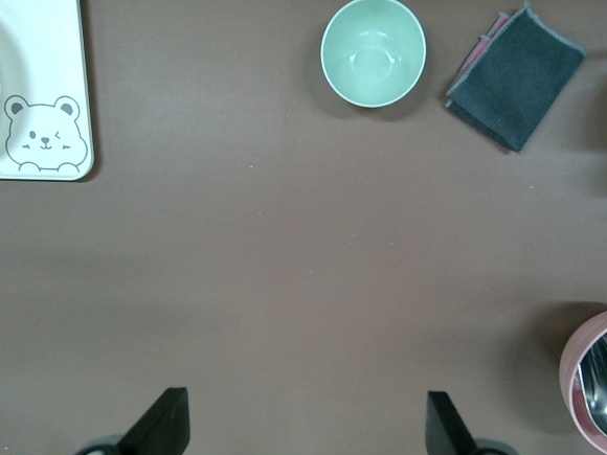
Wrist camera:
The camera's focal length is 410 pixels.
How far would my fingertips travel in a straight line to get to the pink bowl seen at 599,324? The Euclidean distance from the gripper fingertips to the pink bowl seen at 599,324 is 0.448 metres.
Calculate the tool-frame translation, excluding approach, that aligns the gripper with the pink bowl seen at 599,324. The alignment correction needed for the pink bowl seen at 599,324 in the gripper's own frame is 0.323 metres right and 0.061 metres down.
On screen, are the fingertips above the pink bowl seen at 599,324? No.
